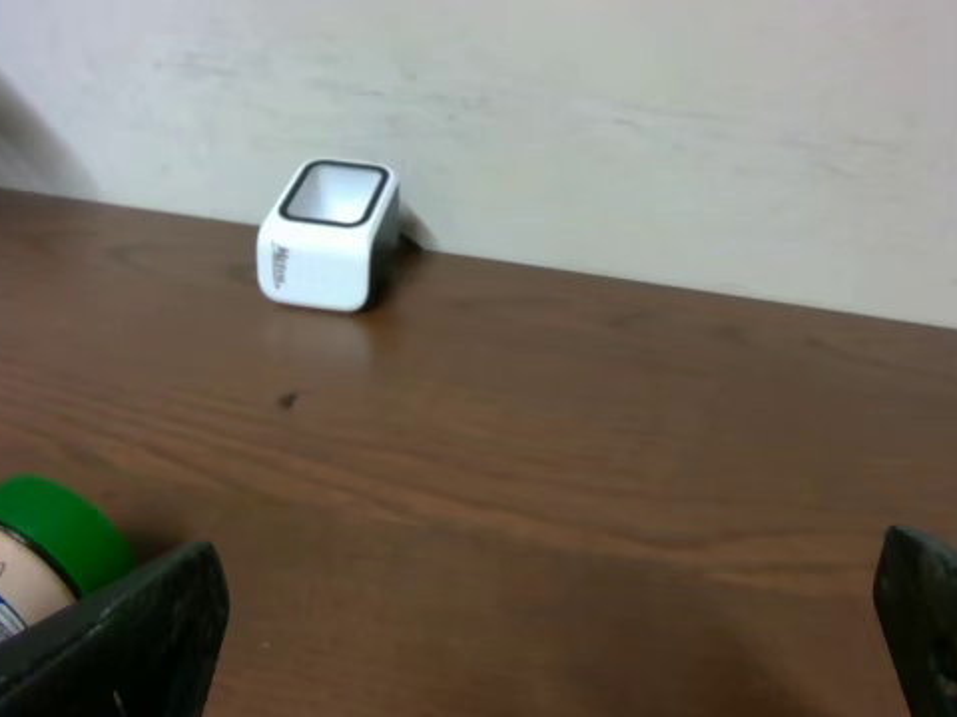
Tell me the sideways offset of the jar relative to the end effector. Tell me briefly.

Best guess: 173 millimeters left.

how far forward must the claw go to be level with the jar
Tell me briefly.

Close to 97 millimeters.

